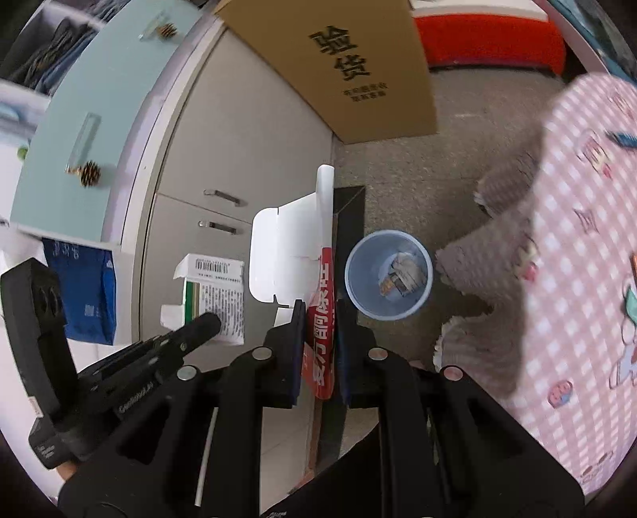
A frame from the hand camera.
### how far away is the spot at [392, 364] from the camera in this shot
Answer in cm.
About 7.2 cm.

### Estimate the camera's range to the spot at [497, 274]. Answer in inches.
Roughly 8.2 in.

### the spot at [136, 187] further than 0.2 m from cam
yes

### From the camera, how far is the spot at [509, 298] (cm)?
Depth: 18.6 cm.

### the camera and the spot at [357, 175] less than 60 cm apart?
no

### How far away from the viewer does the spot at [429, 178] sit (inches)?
Close to 34.2 in.

